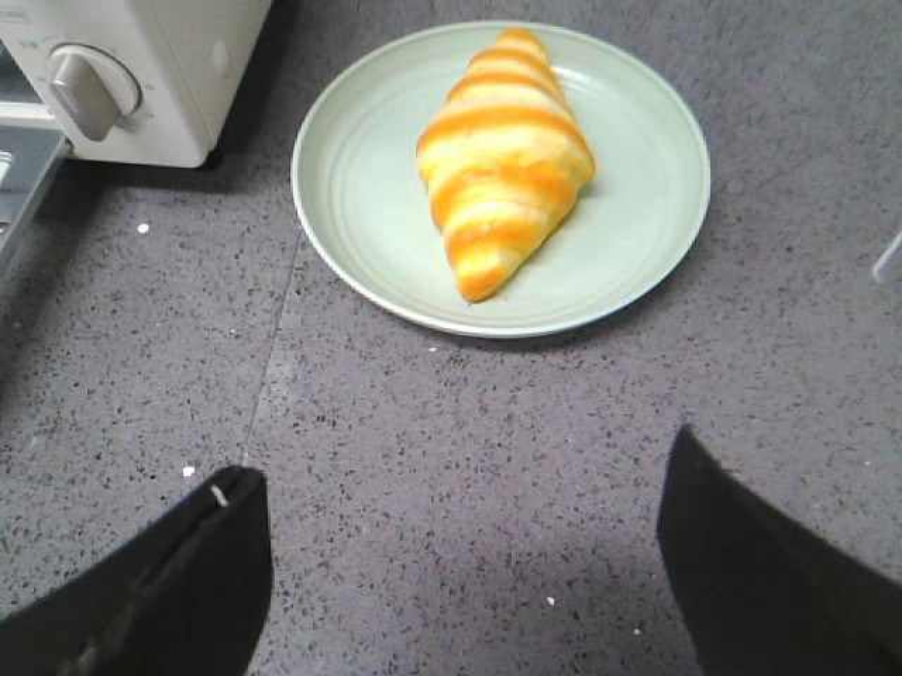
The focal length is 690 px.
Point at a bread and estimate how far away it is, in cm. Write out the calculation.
Position in the image: (503, 154)
Opposite edges: (428, 193), (579, 126)
Span in the image = √((579 - 428)² + (193 - 126)²) = 165 px
Physical span ≈ 7.5 cm
Depth = focal length × physical span / span in the image = 690 × 7.5 / 165 = 31.4 cm
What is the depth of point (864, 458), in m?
0.28
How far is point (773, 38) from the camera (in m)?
0.41
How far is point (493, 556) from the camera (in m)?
0.27
